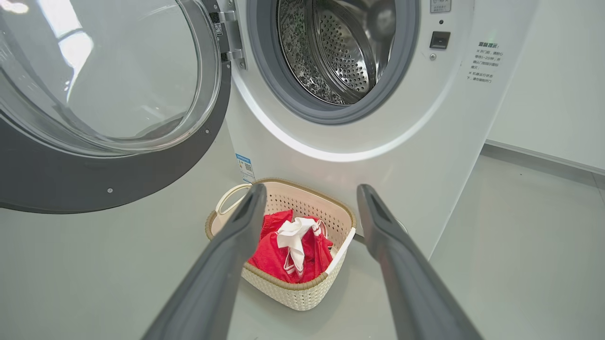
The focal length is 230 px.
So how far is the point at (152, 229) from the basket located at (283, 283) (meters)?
0.487 m.

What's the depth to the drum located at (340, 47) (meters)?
0.742 m.

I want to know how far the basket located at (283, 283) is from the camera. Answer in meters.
0.371 m.

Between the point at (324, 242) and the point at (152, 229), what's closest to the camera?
The point at (324, 242).

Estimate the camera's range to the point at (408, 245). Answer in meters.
0.072 m.

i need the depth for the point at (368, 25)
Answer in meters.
0.659 m.

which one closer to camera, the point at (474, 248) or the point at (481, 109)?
The point at (481, 109).

